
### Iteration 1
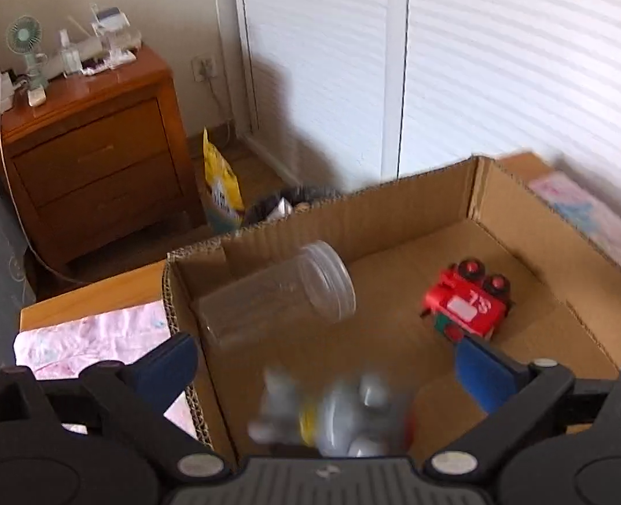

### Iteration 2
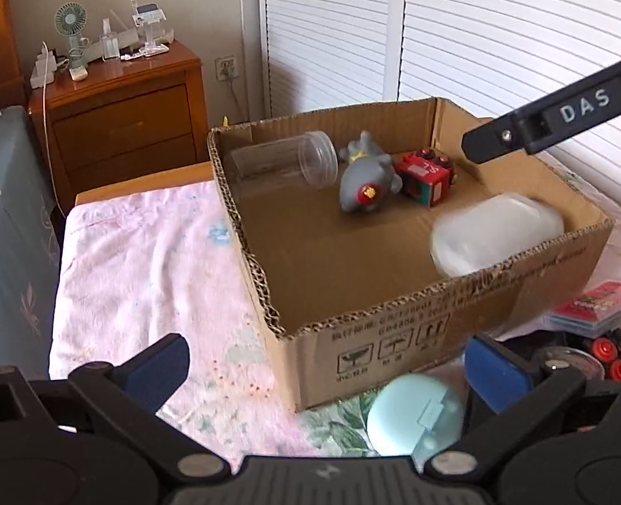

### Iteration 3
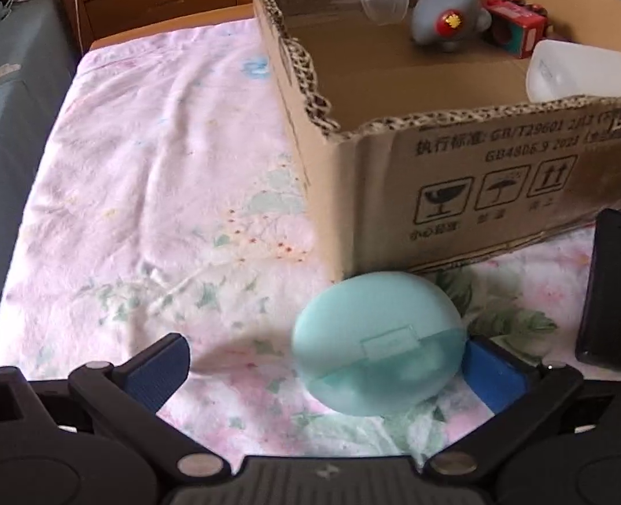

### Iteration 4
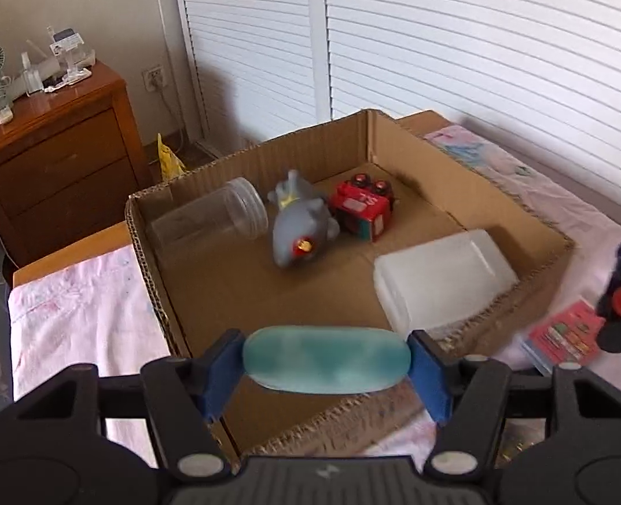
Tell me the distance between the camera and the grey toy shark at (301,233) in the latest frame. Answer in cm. 31.4 cm.
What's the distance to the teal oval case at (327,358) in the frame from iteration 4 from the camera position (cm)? 12.8 cm.
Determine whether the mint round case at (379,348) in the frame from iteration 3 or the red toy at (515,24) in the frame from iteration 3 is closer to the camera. The mint round case.
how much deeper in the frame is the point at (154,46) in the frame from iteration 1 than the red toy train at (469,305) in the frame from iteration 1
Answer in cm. 92.1 cm.
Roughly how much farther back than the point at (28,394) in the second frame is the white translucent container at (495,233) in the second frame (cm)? 20.6 cm.
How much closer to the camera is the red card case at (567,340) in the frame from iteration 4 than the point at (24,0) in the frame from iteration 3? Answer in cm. 50.3 cm.
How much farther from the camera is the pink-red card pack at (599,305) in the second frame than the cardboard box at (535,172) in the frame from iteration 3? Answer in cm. 12.6 cm.
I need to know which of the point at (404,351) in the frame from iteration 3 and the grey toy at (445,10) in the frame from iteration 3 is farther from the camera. The grey toy at (445,10) in the frame from iteration 3.
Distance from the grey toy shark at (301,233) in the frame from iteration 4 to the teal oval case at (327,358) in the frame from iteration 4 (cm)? 19.2 cm.
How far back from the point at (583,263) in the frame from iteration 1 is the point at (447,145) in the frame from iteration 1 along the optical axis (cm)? 45.1 cm.
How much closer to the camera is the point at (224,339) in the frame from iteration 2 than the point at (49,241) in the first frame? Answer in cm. 66.5 cm.
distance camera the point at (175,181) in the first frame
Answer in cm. 108.2 cm.
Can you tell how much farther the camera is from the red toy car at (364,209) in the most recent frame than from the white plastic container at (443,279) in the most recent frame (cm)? 7.6 cm.
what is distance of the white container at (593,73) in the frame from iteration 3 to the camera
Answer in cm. 17.0 cm.
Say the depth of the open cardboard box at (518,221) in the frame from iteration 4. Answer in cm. 28.9 cm.
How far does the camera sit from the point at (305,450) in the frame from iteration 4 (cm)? 19.3 cm.
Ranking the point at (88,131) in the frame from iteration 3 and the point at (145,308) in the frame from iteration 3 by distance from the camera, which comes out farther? The point at (88,131) in the frame from iteration 3.
